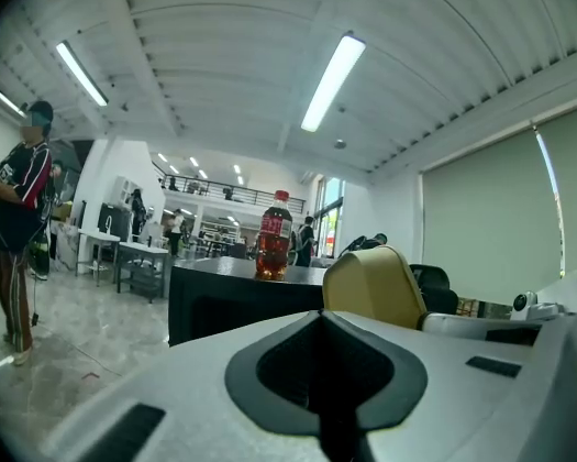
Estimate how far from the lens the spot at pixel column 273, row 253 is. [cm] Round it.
It's about 29 cm away.

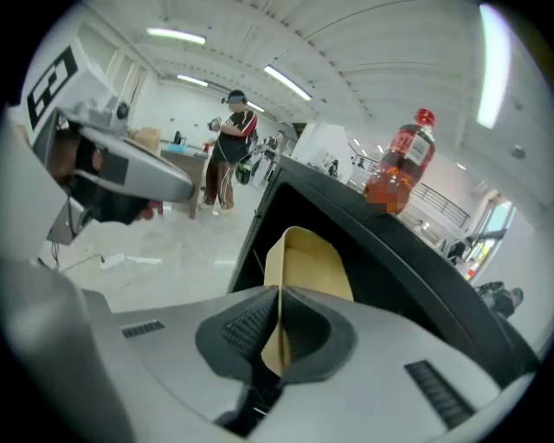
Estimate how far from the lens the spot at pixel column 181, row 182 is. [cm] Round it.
It's about 9 cm away.

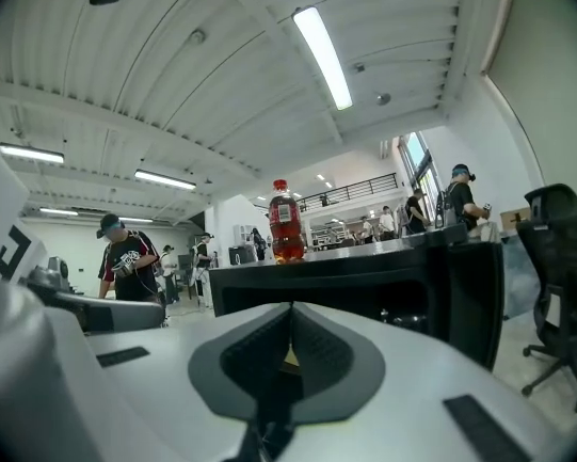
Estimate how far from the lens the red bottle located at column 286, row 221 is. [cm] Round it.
It's about 29 cm away.

